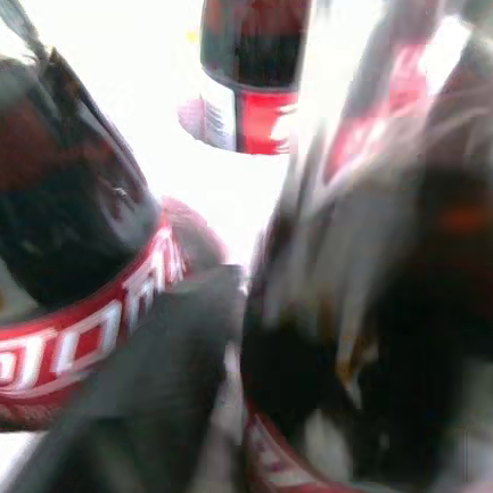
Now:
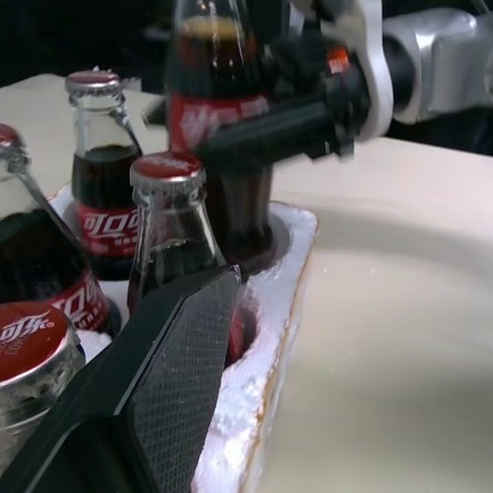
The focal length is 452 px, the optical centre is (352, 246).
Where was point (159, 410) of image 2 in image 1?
on the gripper
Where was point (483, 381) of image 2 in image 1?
out of view
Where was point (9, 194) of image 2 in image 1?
out of view
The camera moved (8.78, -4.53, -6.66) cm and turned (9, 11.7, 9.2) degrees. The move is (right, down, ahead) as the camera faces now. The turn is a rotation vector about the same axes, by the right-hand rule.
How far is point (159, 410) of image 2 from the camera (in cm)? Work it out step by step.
Same point in image 1: it moves with the camera, so can't triangulate
Depth ≈ 6.2 cm
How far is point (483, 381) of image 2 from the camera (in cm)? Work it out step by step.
Same point in image 1: out of view, so can't triangulate
Depth ≈ 33.4 cm
